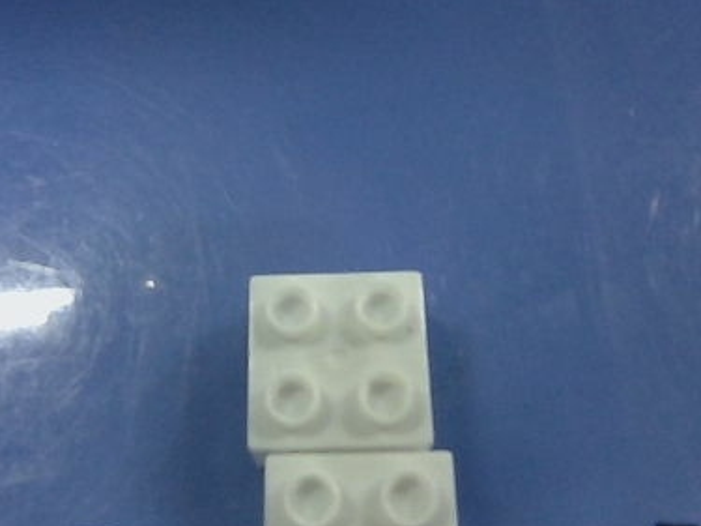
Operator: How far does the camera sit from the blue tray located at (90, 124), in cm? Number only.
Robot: 19.3
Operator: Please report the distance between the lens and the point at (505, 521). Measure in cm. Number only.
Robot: 16.4
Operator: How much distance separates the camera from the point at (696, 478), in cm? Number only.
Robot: 16.7
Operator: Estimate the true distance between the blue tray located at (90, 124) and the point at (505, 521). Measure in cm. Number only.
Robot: 12.1
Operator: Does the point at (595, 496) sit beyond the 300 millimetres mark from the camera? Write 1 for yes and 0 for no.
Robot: 0
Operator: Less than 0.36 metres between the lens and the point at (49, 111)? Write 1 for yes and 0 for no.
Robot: 1
